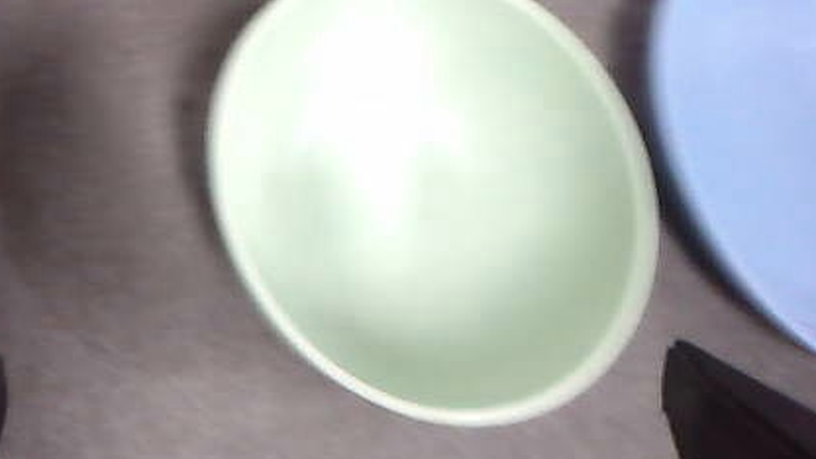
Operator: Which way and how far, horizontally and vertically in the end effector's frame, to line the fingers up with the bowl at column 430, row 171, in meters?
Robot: right 0.031 m, down 0.042 m
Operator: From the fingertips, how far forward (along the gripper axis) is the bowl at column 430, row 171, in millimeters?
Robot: 184 mm
